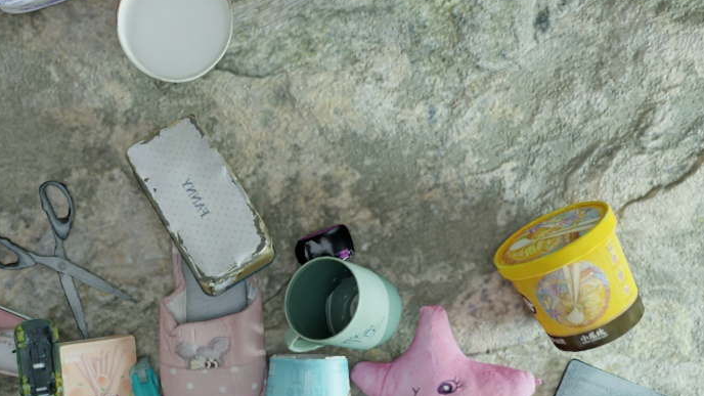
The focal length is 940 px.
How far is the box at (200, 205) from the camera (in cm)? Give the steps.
Endpoints: (158, 130), (247, 278)
Physical size ≈ 17.1 cm
Apparent size = √((247 − 158)² + (278 − 130)²) = 173 px
Distance = focal length × physical size ÷ apparent size = 940 × 17.1 ÷ 173 = 92.9 cm
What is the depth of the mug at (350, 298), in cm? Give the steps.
Endpoints: (284, 304), (401, 304)
Physical size ≈ 11.7 cm
Apparent size = 401 − 284 = 117 px
Distance = focal length × physical size ÷ apparent size = 940 × 11.7 ÷ 117 = 94.0 cm
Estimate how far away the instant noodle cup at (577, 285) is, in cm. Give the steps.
Endpoints: (542, 215), (595, 348)
Physical size ≈ 14.2 cm
Apparent size = √((595 − 542)² + (348 − 215)²) = 143 px
Distance = focal length × physical size ÷ apparent size = 940 × 14.2 ÷ 143 = 93.3 cm
